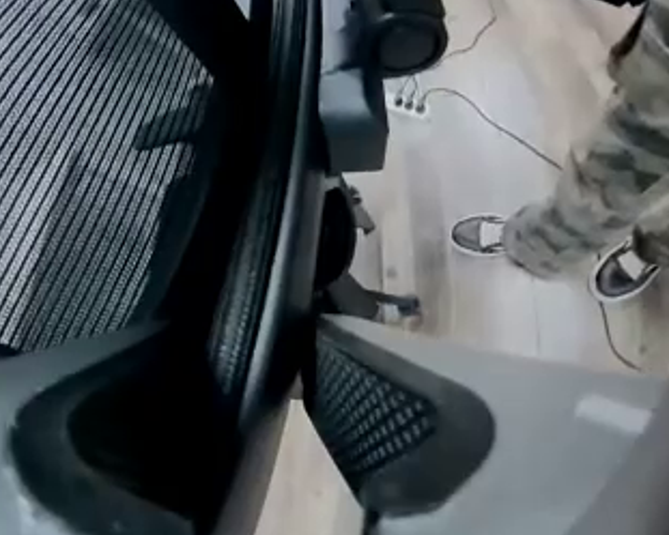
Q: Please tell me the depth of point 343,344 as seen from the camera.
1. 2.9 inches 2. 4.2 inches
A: 2.
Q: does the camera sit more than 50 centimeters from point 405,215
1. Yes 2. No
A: 1.
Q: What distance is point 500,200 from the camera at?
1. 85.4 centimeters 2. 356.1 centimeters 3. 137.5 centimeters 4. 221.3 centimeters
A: 1.
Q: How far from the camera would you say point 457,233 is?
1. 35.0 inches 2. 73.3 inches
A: 1.
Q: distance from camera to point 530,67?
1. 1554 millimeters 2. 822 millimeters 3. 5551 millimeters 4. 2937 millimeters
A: 2.
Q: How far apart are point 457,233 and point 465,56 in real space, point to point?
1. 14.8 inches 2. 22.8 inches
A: 2.
